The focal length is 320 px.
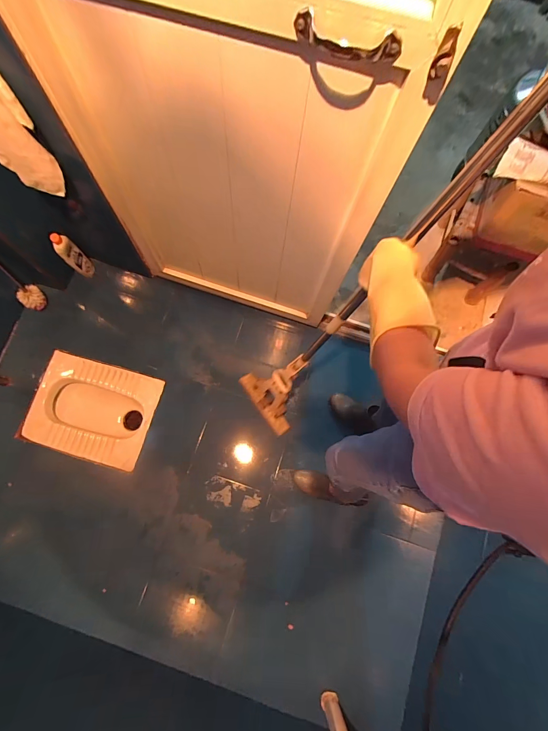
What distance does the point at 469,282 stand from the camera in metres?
1.52

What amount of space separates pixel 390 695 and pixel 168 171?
180.1 centimetres

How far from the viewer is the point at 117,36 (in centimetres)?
60.4

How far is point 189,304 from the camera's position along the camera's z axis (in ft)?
4.86

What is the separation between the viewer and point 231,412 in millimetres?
1306

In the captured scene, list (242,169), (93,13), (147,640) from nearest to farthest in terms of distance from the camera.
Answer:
1. (93,13)
2. (242,169)
3. (147,640)

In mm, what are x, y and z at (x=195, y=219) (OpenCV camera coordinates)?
(-265, -471, 1085)

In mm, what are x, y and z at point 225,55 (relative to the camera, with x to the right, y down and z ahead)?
(-87, -517, 583)

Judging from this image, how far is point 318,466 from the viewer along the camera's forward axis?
1212 millimetres

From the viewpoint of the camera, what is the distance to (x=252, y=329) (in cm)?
144.7

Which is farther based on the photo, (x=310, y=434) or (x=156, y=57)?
(x=310, y=434)

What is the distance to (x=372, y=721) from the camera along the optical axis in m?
0.98

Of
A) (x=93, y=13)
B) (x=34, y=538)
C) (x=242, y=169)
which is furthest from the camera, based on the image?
(x=34, y=538)

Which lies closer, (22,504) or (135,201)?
(135,201)

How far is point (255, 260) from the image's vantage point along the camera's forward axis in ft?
3.96

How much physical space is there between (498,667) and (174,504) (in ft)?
3.35

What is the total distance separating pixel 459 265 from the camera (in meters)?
1.37

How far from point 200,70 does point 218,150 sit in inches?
8.16

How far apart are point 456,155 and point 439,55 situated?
1.48m

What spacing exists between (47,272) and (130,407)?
25.30 inches

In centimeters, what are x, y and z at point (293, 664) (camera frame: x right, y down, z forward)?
(6.2, 103.2, 101.9)

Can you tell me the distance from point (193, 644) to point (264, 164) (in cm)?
151.0

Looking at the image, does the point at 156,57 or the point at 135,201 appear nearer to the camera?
the point at 156,57
